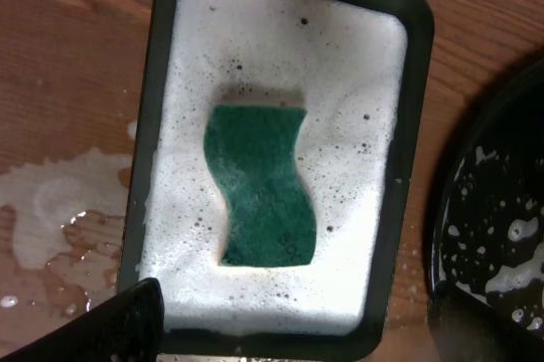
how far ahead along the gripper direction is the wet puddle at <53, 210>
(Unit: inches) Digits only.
5.1
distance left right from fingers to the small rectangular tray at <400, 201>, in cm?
right by 8.3
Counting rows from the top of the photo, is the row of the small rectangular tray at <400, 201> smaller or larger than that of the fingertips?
smaller
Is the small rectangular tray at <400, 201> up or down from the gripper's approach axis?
down
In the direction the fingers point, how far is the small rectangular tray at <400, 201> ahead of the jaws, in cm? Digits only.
15.5
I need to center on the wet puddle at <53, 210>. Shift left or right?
left
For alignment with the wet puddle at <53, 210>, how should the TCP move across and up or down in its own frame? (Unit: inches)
left by 6.9 and down by 1.9
